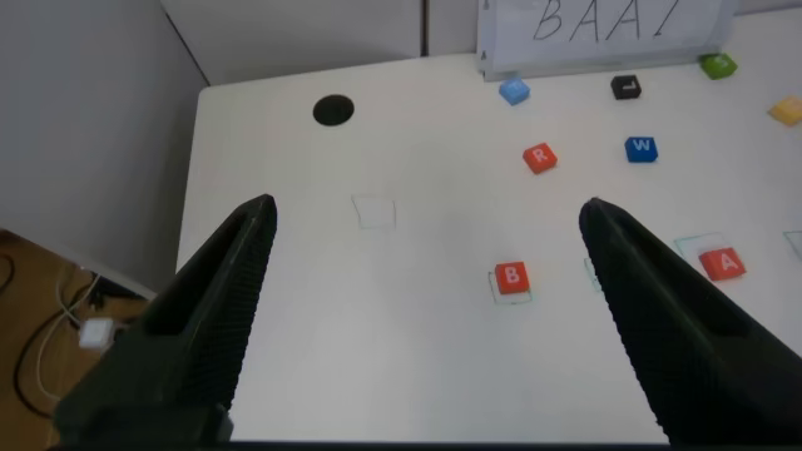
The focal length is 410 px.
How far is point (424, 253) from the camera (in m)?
0.468
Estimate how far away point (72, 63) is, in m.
0.453
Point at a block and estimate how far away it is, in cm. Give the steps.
Location: (719, 261)
Edge pixels: (704, 268), (739, 259)
Span in pixels = sqrt((739 - 704)^2 + (268 - 259)^2) = 36 px
Real span: about 3.6 cm
Distance = focal length * real span / span in pixels = 410 * 3.6 / 36 = 41.0 cm
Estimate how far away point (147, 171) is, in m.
0.573
